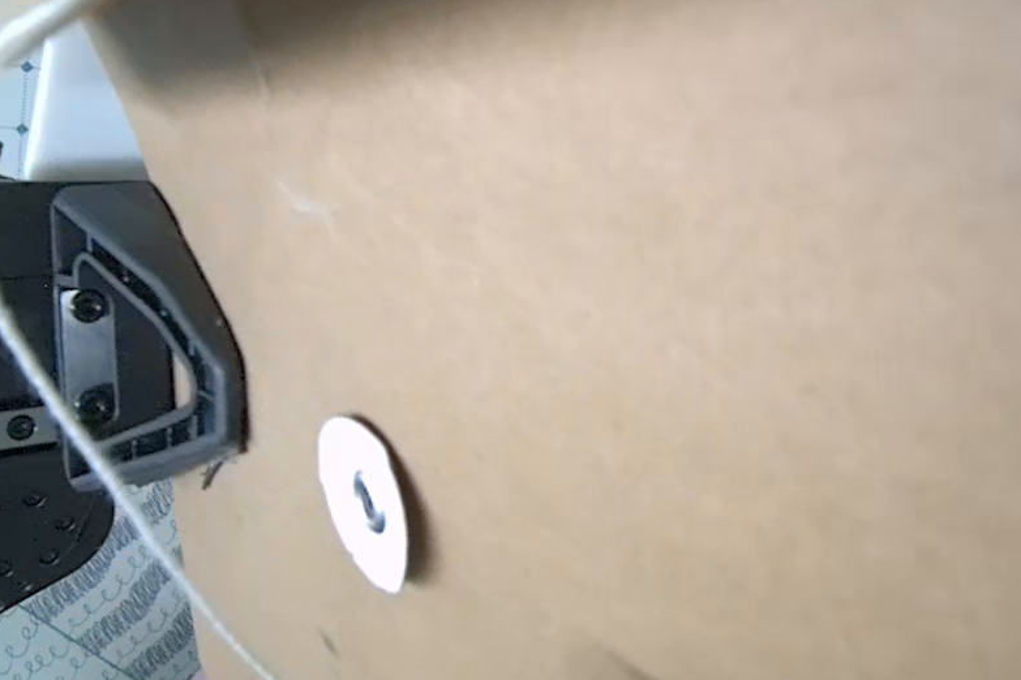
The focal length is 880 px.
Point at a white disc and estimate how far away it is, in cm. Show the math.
Location: (360, 478)
Endpoints: (338, 417), (394, 593)
Span in pixels = √((394 - 338)² + (593 - 417)²) = 185 px
Real span ≈ 2.6 cm
Distance from the camera = focal length × real span / span in pixels = 880 × 2.6 / 185 = 12.4 cm
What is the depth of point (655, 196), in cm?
6.2
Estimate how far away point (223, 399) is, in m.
0.160
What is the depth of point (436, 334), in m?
0.098
